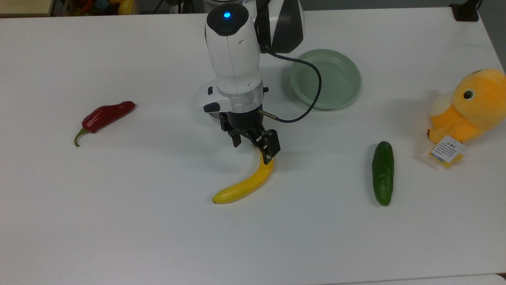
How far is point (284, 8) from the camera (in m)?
0.622
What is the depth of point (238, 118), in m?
0.687
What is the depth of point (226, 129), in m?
0.809
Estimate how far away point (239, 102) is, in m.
0.644
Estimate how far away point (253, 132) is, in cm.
73.1
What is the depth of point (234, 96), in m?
0.634
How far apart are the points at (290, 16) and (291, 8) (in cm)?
1.4
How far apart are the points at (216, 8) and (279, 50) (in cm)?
14.9
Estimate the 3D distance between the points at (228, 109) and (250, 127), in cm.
6.9
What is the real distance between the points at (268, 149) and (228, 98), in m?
0.151
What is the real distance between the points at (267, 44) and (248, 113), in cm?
13.4
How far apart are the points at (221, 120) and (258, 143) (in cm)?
10.4
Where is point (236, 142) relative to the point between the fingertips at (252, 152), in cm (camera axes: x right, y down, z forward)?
-3.6, -2.4, 1.4
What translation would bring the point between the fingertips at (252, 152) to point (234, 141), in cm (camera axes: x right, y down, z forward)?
-4.1, -2.8, 0.0
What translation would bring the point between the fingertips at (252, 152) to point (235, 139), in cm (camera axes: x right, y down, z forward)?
-3.8, -3.2, 0.3
